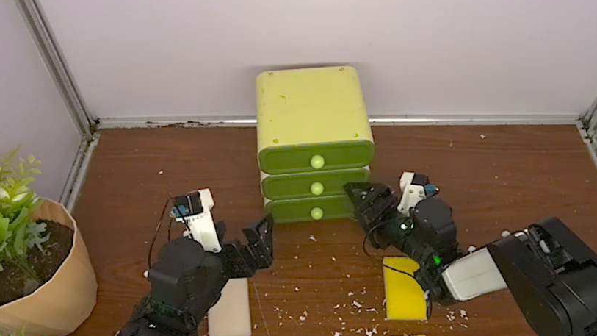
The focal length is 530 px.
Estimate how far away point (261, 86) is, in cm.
98.9
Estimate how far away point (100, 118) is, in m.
1.291
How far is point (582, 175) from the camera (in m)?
1.146
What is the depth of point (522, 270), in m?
0.590
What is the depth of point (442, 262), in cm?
85.4
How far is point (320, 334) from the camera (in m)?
0.916
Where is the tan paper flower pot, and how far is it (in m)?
(63, 304), 0.792 m
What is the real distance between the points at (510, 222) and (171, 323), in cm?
70.4
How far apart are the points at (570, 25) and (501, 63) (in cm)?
14.7
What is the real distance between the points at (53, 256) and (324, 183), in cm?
47.3
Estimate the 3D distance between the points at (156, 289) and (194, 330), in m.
0.073
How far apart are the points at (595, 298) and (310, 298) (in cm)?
50.4
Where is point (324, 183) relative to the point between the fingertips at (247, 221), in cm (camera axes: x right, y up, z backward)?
12.5, 5.8, -12.2
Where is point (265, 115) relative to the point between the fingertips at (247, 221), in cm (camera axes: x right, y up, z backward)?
2.0, 17.8, -9.4
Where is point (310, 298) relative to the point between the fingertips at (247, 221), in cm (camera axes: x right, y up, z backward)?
10.0, -15.0, -11.2
